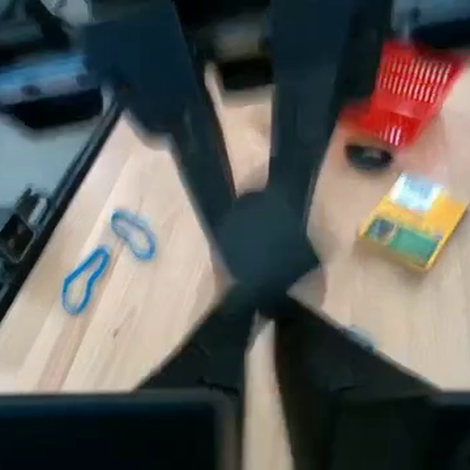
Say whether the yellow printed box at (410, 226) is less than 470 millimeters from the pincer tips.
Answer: Yes.
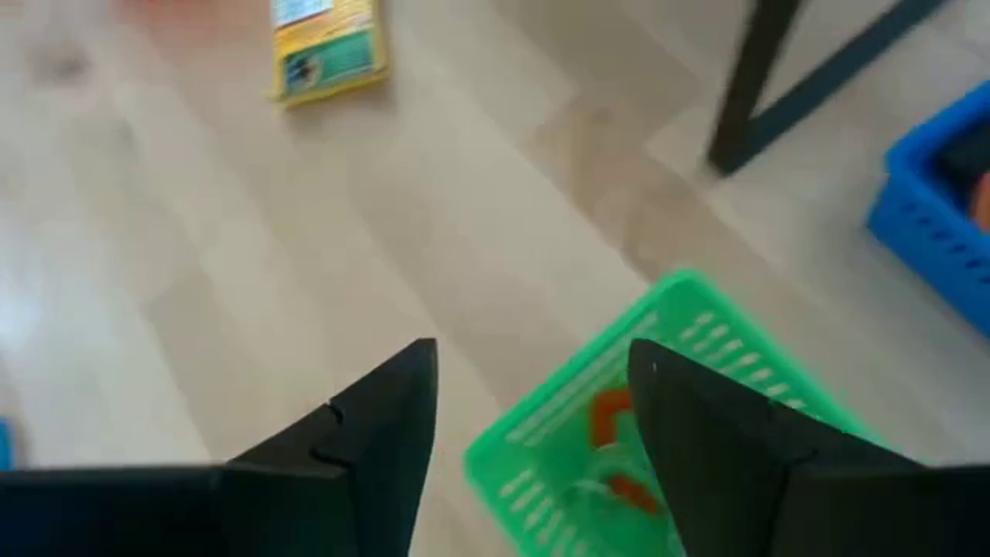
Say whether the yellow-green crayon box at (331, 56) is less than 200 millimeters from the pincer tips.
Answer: No.
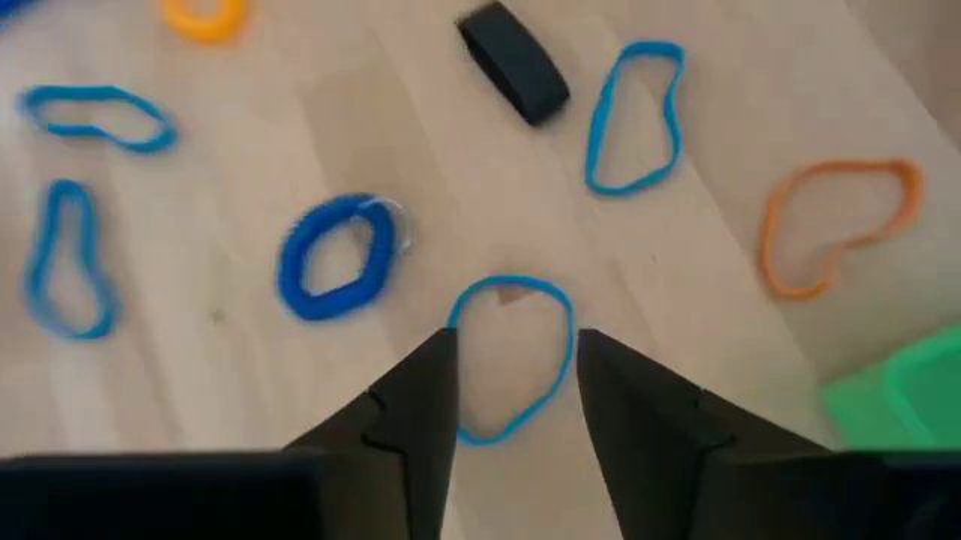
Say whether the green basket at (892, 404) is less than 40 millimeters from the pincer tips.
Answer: No.
